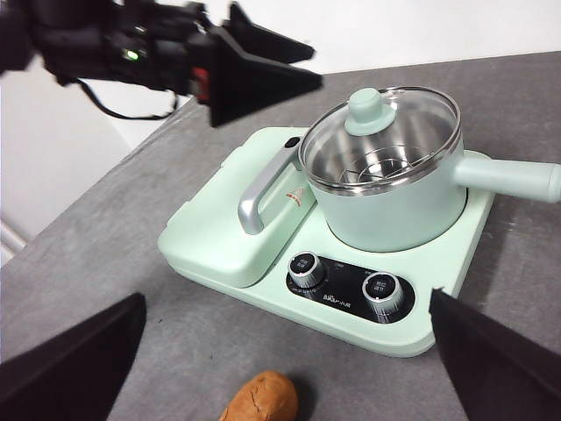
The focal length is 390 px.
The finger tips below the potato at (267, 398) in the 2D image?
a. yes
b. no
b
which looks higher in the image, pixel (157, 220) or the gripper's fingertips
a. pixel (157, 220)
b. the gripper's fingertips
a
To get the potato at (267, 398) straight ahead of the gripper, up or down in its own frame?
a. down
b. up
a
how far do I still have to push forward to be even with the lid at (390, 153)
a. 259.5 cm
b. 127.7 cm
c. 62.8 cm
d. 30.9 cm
d
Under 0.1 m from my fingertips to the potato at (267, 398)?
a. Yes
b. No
b
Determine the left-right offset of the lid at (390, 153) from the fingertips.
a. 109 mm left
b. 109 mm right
b
